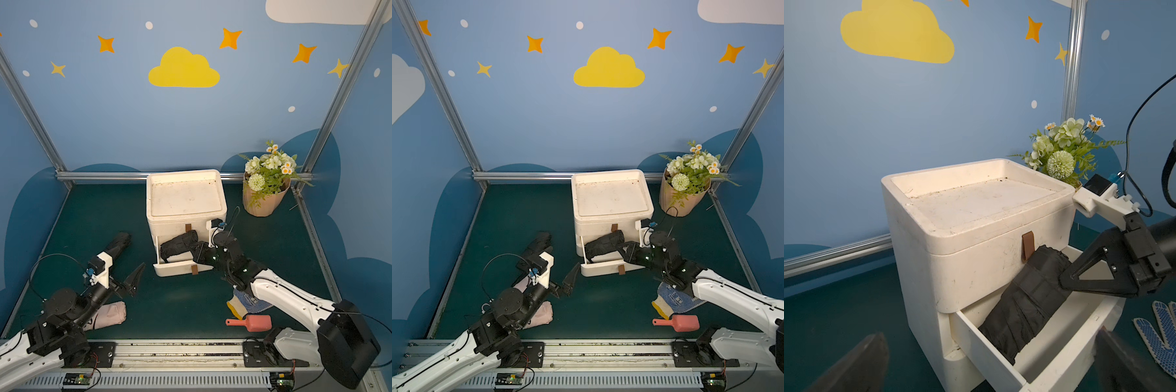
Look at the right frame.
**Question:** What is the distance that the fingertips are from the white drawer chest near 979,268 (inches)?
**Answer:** about 5.7 inches

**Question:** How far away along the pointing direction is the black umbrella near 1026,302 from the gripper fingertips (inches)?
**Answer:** about 4.8 inches

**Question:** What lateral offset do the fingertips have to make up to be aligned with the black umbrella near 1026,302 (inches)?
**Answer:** right 1.6 inches

